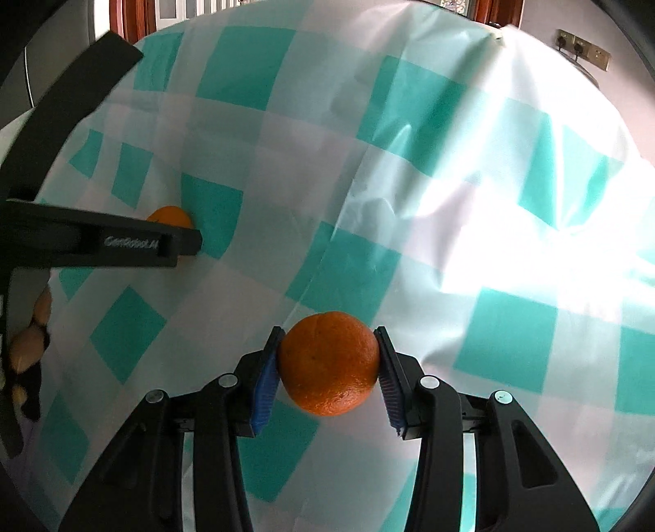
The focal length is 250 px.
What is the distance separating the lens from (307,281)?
0.152 meters

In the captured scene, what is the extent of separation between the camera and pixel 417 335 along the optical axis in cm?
14.4

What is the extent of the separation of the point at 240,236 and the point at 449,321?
0.145 metres

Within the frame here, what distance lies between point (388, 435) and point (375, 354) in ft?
0.215

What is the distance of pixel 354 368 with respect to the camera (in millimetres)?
86

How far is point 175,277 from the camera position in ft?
0.514

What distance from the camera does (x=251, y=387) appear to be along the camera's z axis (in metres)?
0.069

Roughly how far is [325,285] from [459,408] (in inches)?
4.20

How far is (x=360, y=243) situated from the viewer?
14.9 cm

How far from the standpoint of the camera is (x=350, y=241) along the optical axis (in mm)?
149

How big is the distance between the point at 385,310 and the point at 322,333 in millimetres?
66

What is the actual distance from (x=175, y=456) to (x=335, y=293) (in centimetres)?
12.0

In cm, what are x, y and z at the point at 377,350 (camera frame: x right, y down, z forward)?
(2.0, 3.5, 9.8)

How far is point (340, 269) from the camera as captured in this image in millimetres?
150

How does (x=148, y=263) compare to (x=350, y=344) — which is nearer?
(x=350, y=344)

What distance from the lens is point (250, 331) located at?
14.5 centimetres

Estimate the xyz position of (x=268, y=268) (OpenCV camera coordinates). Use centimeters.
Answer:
(-3.7, 0.1, 15.6)

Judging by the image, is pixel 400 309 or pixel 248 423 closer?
pixel 248 423

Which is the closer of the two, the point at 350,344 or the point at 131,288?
the point at 350,344

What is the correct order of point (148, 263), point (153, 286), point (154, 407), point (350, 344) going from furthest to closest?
1. point (153, 286)
2. point (148, 263)
3. point (350, 344)
4. point (154, 407)

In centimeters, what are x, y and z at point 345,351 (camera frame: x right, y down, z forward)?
(0.7, 3.1, 8.8)

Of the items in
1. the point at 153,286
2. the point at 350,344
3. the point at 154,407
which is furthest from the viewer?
the point at 153,286

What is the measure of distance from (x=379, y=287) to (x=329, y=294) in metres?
0.030
